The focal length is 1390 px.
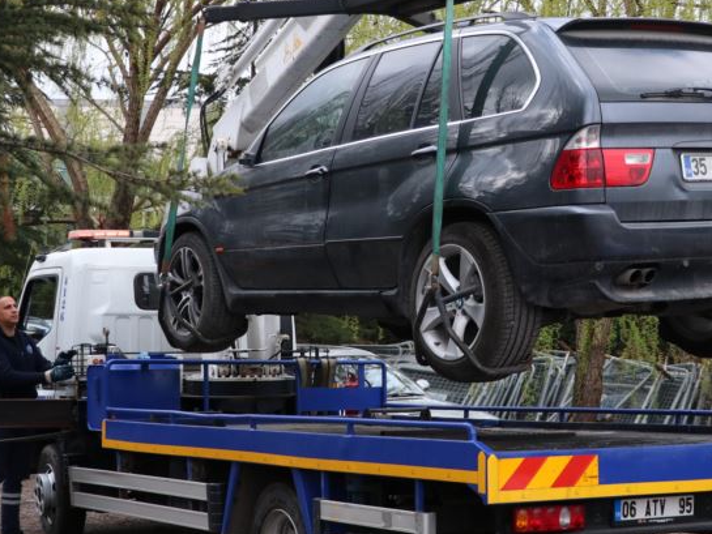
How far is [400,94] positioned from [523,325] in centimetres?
147

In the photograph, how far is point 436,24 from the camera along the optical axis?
692cm

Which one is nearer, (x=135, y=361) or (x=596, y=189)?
(x=596, y=189)

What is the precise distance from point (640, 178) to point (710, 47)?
1.01 m

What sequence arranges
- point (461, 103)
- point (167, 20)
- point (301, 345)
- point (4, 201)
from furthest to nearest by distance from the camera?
1. point (167, 20)
2. point (301, 345)
3. point (461, 103)
4. point (4, 201)

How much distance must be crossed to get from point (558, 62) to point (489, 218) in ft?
2.44

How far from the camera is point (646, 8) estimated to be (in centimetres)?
1129

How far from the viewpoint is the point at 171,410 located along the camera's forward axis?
360 inches

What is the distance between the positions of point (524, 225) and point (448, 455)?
112 cm

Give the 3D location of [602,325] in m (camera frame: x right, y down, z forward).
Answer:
(2.17, 0.52, 12.17)

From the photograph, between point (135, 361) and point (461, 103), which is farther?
point (135, 361)

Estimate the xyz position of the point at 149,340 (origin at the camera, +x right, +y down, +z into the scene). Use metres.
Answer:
(-1.74, 0.62, 11.82)

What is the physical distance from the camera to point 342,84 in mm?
7374

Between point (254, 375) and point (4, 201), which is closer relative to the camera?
point (4, 201)

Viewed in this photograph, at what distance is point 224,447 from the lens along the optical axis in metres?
7.99

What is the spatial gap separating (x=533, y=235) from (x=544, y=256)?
0.33 ft

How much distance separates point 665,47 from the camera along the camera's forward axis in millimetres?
6251

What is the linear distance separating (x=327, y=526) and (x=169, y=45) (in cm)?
1218

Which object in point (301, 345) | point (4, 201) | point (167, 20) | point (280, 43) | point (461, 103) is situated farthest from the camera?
point (167, 20)

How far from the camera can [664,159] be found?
5.80m

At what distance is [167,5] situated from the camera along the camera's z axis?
1682 centimetres

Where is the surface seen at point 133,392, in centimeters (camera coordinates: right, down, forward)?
(-149, 84, 942)

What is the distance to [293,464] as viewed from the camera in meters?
7.39
